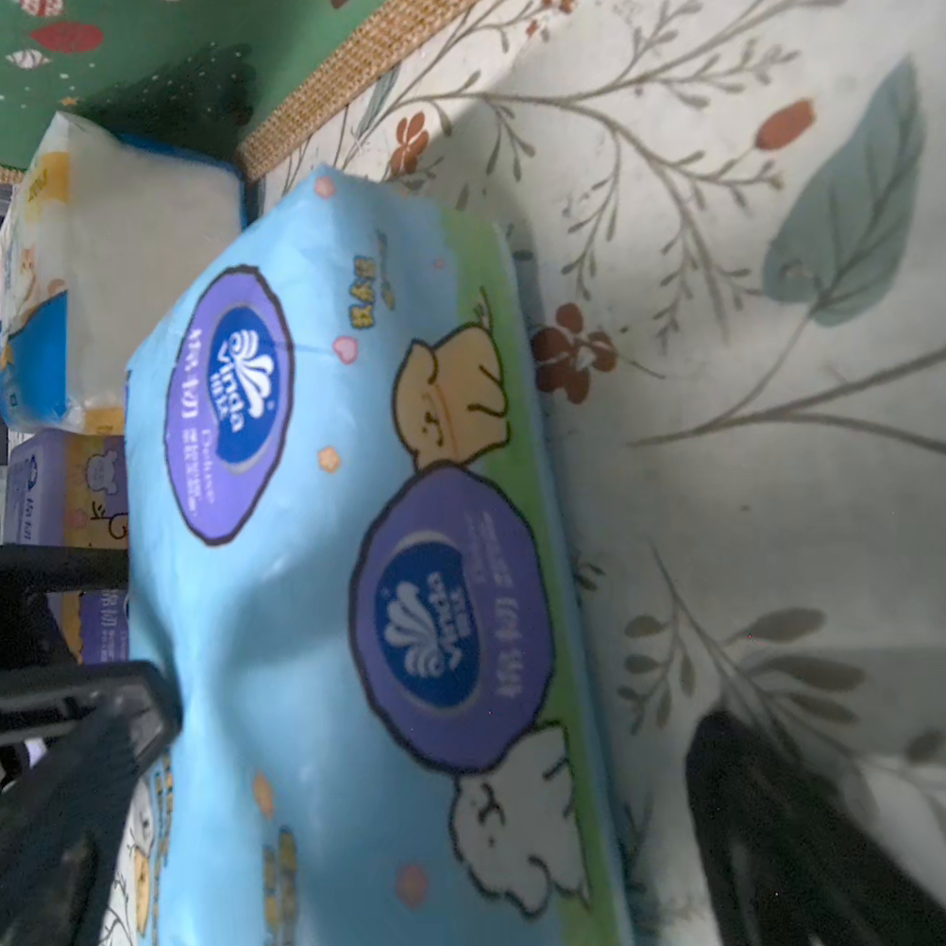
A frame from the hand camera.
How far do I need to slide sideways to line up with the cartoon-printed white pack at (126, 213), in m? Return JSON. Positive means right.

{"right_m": -0.094}

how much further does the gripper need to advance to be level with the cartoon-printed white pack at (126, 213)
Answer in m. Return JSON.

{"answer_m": 0.140}

